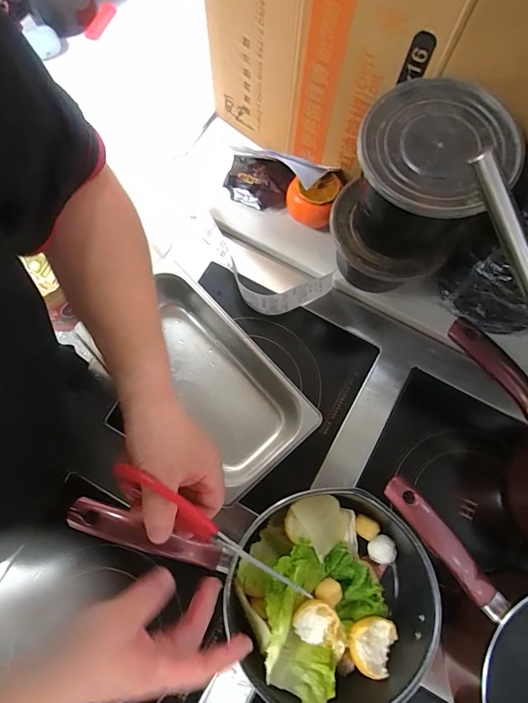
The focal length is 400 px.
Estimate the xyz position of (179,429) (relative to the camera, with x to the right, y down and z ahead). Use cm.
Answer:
(-7.1, 6.8, 32.9)

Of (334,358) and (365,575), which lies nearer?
(365,575)

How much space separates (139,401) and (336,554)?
1.063ft

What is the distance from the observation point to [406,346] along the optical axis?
72.0 cm

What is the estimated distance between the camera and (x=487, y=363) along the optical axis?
51.0 centimetres

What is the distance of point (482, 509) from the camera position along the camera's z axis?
2.123 ft

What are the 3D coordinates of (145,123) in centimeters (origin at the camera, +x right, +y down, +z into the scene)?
(-36.4, -68.2, 126.2)

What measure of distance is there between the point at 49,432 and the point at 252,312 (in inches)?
13.91

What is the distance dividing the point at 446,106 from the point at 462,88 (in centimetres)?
2.8

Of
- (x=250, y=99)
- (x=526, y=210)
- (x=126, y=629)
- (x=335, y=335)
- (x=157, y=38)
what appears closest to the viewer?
(x=126, y=629)

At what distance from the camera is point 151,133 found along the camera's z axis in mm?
1278

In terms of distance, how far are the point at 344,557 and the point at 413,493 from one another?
125 millimetres

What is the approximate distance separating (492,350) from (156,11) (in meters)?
1.125

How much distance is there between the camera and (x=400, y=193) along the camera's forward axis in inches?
17.30

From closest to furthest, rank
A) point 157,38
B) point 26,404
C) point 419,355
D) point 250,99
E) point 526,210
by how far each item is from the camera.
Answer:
1. point 526,210
2. point 26,404
3. point 250,99
4. point 419,355
5. point 157,38

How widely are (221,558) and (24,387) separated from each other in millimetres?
361

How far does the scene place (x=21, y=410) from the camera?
545mm

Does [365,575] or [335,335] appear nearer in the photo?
[365,575]

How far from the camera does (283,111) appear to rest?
625 millimetres

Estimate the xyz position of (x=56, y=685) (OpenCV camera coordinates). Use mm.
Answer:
(-144, 233, 254)

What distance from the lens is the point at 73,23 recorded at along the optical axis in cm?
78.2

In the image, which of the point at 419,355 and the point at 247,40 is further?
the point at 419,355

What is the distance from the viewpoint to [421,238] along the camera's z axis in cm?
53.9
